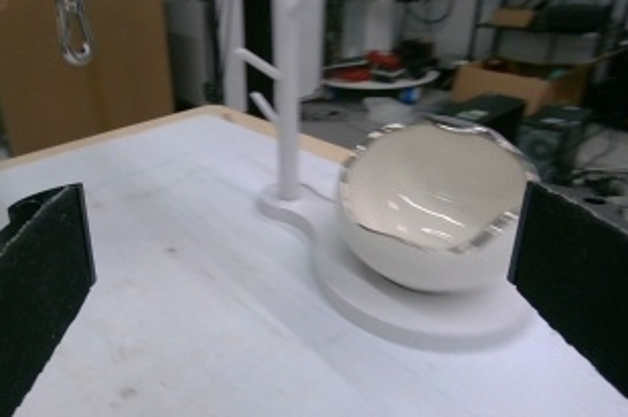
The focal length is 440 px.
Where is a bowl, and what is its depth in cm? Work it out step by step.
Location: (436, 175)
Edges: (404, 284), (455, 119)
Size in pixels = √((455 - 404)² + (284 - 119)²) = 173 px
Actual size ≈ 12.6 cm
Distance = focal length × actual size / size in pixels = 440 × 12.6 / 173 = 32.0 cm
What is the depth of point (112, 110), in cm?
204.5
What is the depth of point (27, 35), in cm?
170.0
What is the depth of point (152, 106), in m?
2.186
